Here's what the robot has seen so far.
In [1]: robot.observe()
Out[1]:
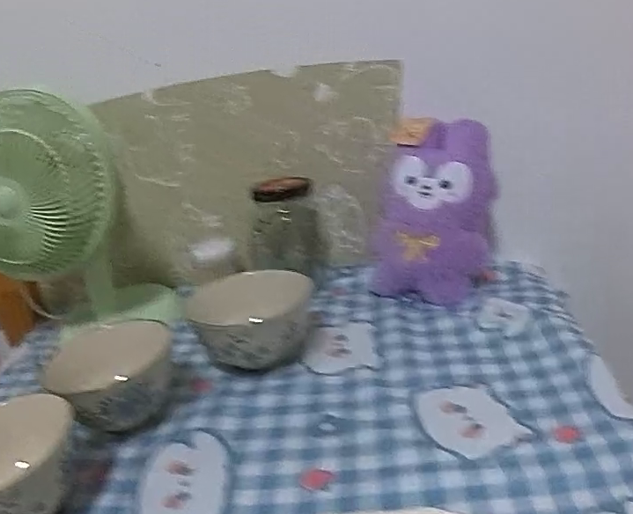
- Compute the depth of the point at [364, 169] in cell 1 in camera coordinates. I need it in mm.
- 691 mm.
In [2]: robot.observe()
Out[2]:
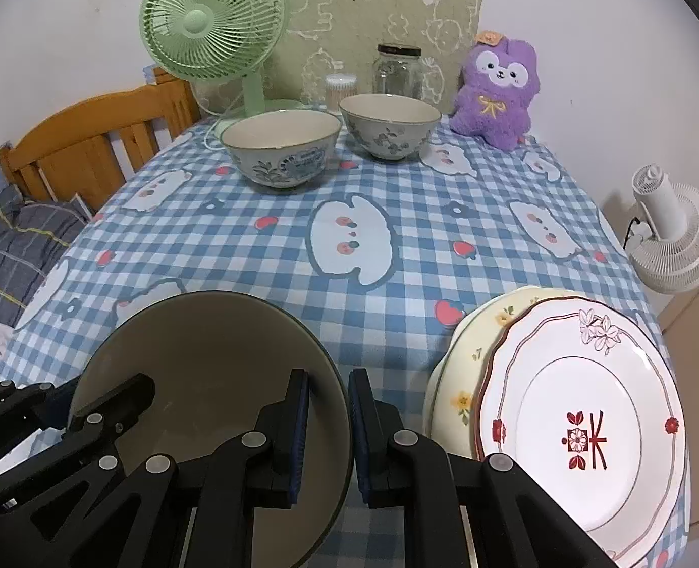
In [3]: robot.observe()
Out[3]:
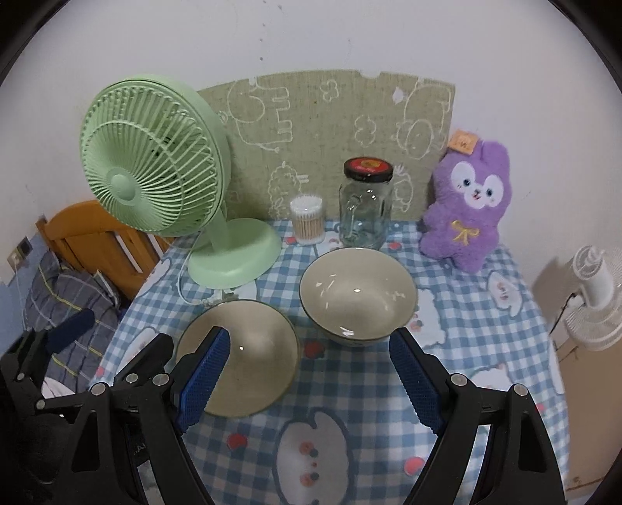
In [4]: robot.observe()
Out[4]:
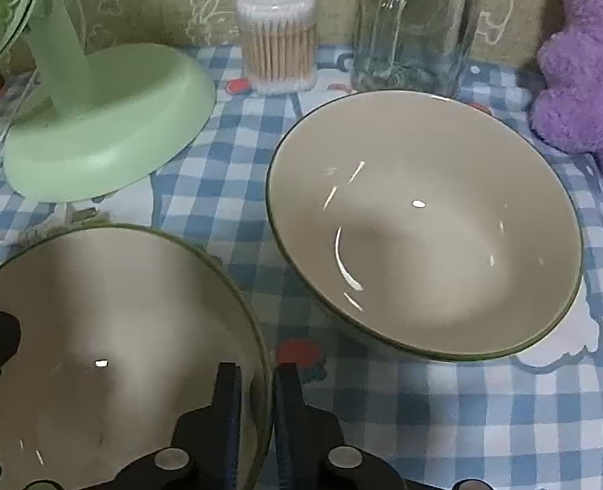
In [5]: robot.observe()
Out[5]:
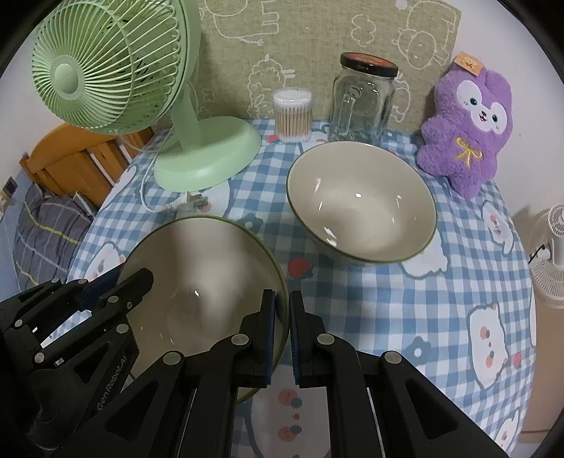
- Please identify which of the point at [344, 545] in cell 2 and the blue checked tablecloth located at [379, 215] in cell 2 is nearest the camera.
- The point at [344, 545] in cell 2.
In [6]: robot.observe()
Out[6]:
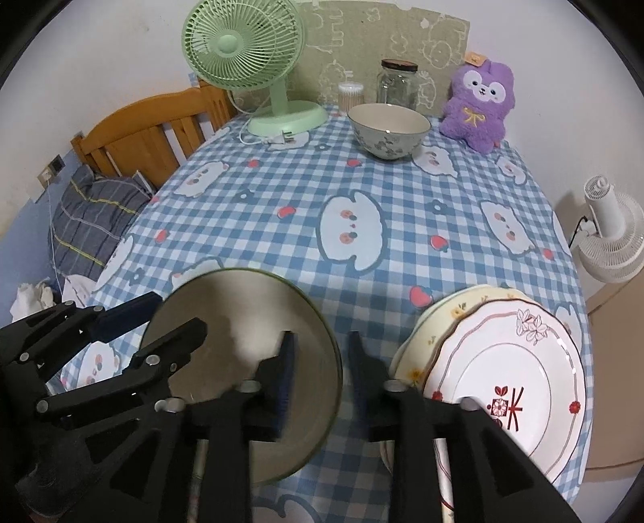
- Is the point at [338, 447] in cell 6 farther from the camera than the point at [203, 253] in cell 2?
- No.
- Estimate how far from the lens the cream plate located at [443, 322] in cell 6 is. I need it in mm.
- 169 mm.
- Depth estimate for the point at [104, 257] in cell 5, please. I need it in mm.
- 218 mm.
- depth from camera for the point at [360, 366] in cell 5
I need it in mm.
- 61 mm.
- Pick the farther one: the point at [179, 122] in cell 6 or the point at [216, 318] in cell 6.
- The point at [179, 122] in cell 6.
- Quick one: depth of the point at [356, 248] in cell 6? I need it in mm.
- 262 mm.
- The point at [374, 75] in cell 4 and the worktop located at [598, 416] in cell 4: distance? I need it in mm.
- 243 mm.
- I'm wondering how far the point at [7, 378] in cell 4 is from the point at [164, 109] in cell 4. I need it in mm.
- 195 mm.
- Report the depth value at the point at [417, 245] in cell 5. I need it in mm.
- 135 mm.
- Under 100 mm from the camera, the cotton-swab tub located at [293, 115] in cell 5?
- No.
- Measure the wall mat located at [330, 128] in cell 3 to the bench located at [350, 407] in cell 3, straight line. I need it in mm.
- 386 mm.
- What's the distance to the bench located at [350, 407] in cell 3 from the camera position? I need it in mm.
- 219 mm.
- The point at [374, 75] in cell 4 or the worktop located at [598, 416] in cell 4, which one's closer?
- The worktop located at [598, 416] in cell 4.
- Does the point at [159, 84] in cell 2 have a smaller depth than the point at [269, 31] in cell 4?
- No.
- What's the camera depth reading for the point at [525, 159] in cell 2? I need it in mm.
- 419 mm.
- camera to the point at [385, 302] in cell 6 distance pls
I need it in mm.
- 226 mm.
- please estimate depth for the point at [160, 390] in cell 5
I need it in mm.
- 49 mm.
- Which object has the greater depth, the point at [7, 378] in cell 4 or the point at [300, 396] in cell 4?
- The point at [7, 378] in cell 4.
